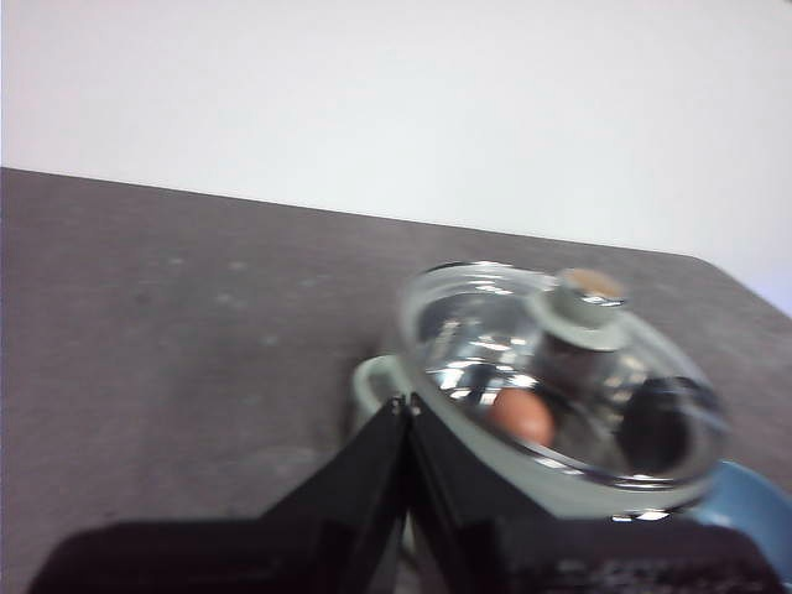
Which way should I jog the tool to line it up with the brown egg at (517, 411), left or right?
Right.
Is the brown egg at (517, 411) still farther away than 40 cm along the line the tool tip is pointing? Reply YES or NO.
NO.
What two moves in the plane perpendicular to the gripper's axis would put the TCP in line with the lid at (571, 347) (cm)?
11 cm right, 8 cm down.
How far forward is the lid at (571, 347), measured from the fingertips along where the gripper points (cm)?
About 21 cm.
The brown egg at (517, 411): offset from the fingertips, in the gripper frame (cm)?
8 cm right, 15 cm down, 24 cm forward.
